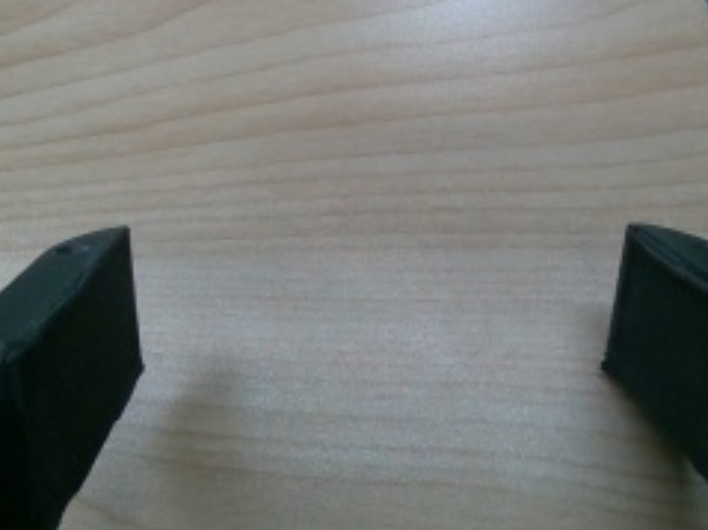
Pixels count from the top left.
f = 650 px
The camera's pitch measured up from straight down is 28 deg.
